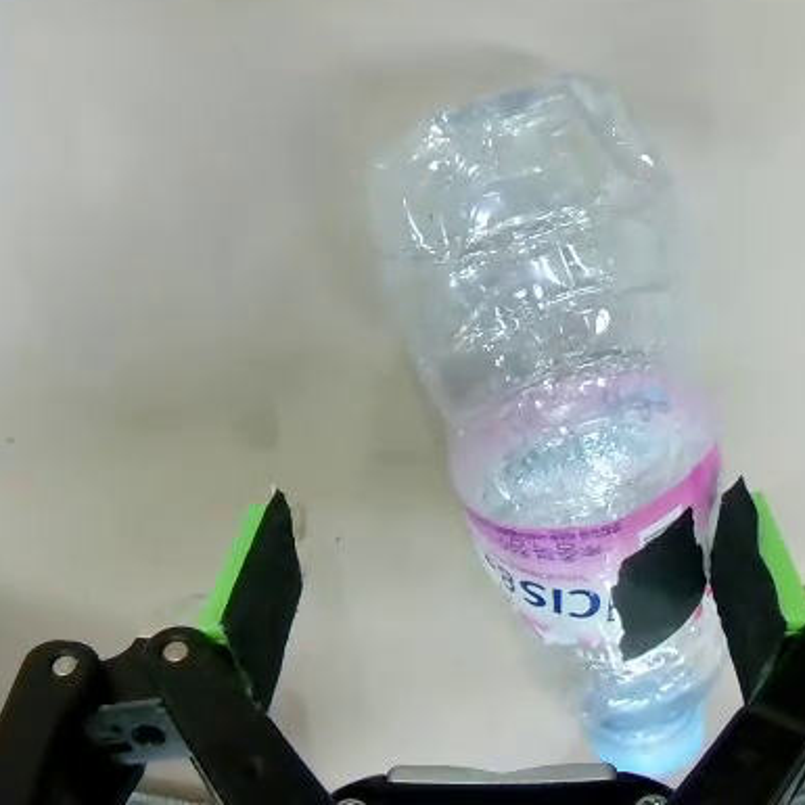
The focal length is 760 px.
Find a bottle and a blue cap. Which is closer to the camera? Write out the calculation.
Bottle: at (521, 208), depth ≈ 11.5 cm
Blue cap: at (655, 753), depth ≈ 16.8 cm
Compare the depths: 11.5 < 16.8
Closer to the camera: bottle
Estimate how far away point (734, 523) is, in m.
0.132
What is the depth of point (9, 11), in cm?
13.2
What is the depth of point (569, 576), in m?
0.130
